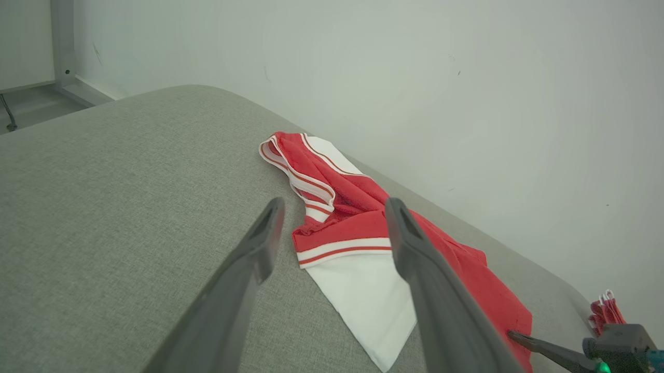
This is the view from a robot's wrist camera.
The spot at pixel (367, 301) to the spot at pixel (212, 117), how far? Answer in centimeters. No need to be exact.
About 32 centimeters, straight-line.
How much distance lies between the spot at pixel (458, 56) and the spot at pixel (139, 209), point to point? Answer in centimeters. No need to be exact.
approx 61 centimeters
What's the camera depth reading for the spot at pixel (458, 56)? Answer in centimeters. No need to be exact.
Roughly 53 centimeters from the viewpoint.
What is the direct line distance between the spot at pixel (190, 209) and the spot at pixel (512, 52)? Answer in centimeters. No need to be exact.
My estimate is 65 centimeters.
Camera distance of the spot at pixel (190, 209)? Answer in centimeters. No need to be exact.
About 23 centimeters from the camera.
